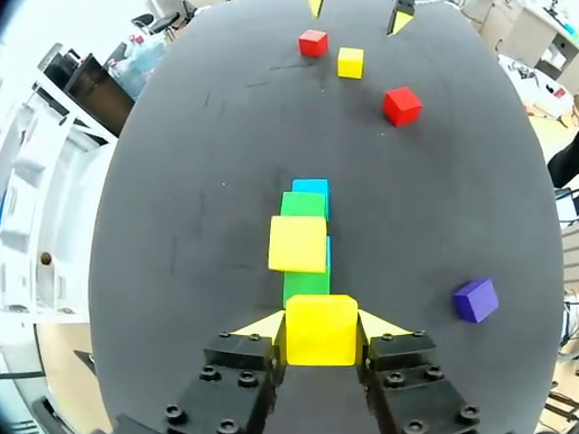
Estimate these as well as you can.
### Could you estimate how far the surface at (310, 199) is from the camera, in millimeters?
Its depth is about 166 millimeters.

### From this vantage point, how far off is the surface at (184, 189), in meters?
Estimated at 0.26 meters.

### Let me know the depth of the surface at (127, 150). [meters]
0.31 meters, roughly.

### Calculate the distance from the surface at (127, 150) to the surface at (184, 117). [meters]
It comes to 0.12 meters.

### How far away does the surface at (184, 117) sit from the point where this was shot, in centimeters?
Its depth is about 30 centimeters.

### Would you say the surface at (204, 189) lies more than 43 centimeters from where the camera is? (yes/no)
no

